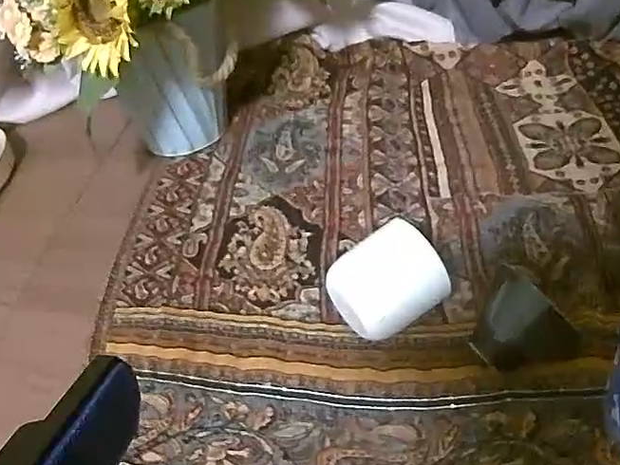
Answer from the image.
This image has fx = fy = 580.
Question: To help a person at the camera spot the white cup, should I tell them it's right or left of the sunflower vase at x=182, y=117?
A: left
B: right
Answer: B

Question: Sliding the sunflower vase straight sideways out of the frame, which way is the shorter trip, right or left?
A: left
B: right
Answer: A

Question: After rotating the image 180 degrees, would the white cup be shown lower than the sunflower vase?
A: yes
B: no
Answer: B

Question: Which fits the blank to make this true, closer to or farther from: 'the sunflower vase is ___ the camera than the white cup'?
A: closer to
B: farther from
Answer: B

